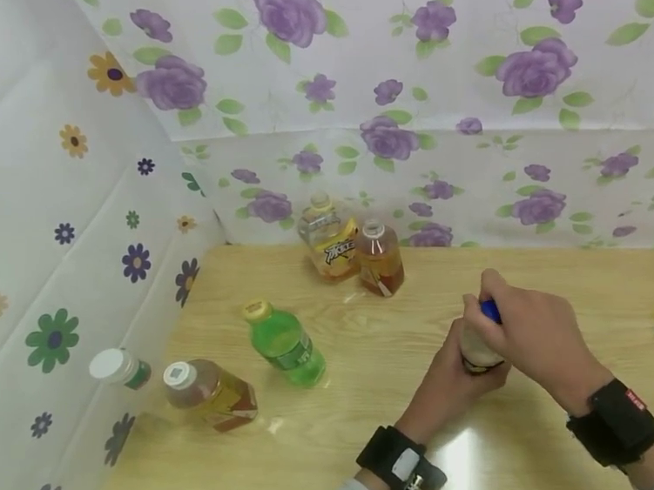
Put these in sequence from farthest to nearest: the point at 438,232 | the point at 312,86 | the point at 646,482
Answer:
the point at 438,232 → the point at 312,86 → the point at 646,482

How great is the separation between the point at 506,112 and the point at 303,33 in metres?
0.27

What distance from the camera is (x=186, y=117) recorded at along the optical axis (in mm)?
608

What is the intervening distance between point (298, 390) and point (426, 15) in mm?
581

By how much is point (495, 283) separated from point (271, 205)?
0.45 metres

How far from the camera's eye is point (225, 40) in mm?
518

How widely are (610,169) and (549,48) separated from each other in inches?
9.06

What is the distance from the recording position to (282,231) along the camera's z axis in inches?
32.18

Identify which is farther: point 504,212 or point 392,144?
point 504,212

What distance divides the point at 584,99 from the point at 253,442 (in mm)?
672

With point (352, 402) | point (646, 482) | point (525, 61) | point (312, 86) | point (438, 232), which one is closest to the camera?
point (646, 482)

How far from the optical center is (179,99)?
583mm

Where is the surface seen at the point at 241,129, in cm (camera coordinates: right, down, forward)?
(-11.8, -18.0, 61.7)

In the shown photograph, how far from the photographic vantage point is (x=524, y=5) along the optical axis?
412 mm

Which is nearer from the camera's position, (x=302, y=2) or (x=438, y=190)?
(x=302, y=2)

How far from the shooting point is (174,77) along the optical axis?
559mm

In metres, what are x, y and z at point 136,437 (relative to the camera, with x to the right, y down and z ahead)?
(-0.265, 0.301, 0.663)

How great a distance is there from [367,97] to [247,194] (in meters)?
0.29

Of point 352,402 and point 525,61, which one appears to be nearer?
point 525,61

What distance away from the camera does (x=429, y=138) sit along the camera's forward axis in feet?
1.92

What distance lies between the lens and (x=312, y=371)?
2.154 ft

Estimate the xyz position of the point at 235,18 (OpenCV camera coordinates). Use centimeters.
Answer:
(-10.3, -28.6, 49.6)

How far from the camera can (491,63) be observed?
1.549ft
